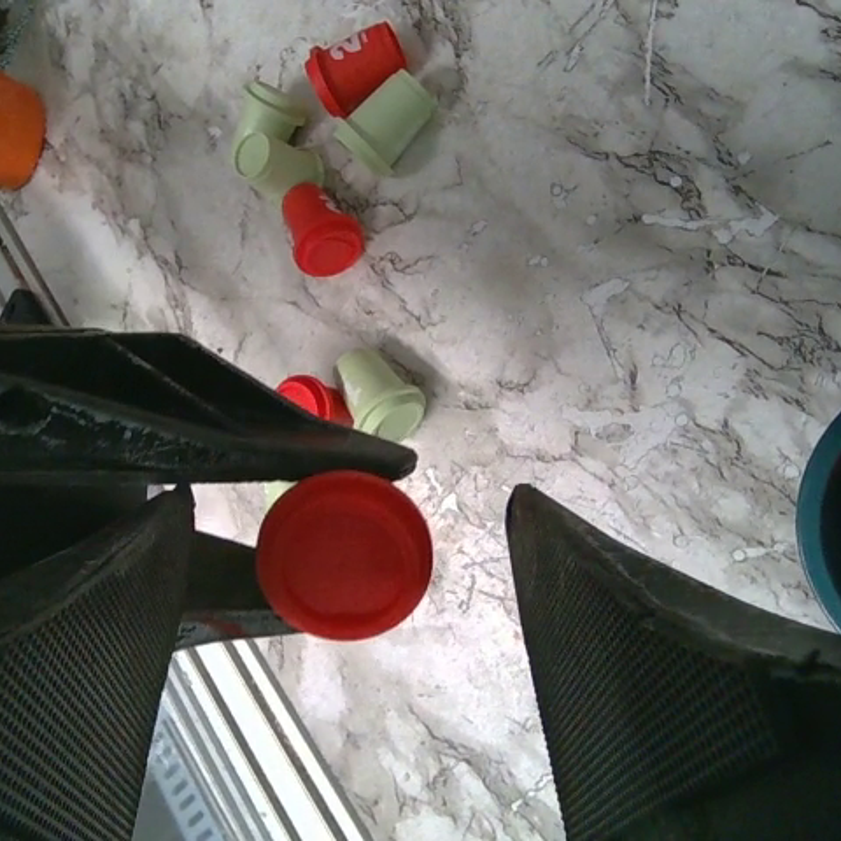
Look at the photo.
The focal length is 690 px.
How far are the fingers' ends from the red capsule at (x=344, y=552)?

0.014 meters

